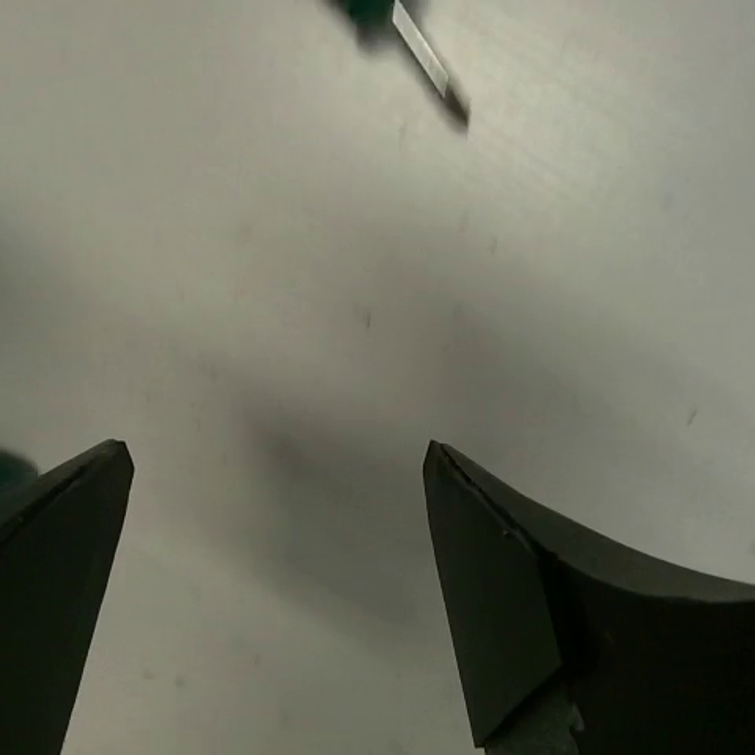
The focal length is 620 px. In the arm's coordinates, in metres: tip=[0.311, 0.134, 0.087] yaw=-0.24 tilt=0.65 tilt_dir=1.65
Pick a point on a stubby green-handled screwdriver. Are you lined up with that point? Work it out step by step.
Stubby green-handled screwdriver: at (439, 77)
Where the gripper would land if lowered vertically: (334, 376)
Gap right in the picture ≈ 0.030 m
Gap up in the picture ≈ 0.096 m
Picture right, in the arm's axes = (cos(yaw), sin(yaw)) = (cos(-0.24), sin(-0.24)) = (0.971, -0.238)
Picture up, in the arm's axes = (-sin(yaw), cos(yaw)) = (0.238, 0.971)
Move = gap right * picture right + gap up * picture up = 0.030 * (0.971, -0.238) + 0.096 * (0.238, 0.971) = (0.052, 0.086) m
Target = tip + move = (0.311, 0.134) + (0.052, 0.086) = (0.363, 0.220) m
Length of the move = sqrt(0.052^2 + 0.086^2) = 0.100 m
Lined up (within 0.02 m)? 0.100 >= 0.02, so no
